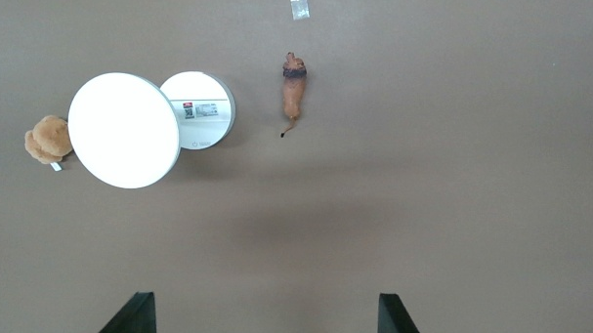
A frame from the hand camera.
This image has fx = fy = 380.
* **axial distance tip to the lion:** 39 cm
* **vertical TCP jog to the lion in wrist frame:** up 12 cm
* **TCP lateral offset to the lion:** right 1 cm
